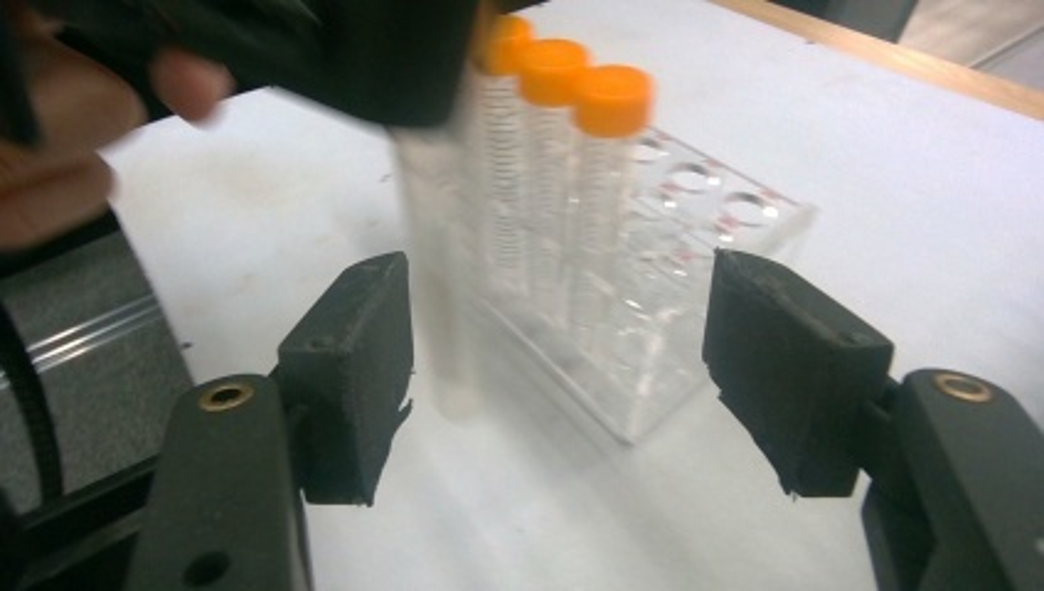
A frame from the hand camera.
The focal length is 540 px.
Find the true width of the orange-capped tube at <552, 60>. about 0.6 inches
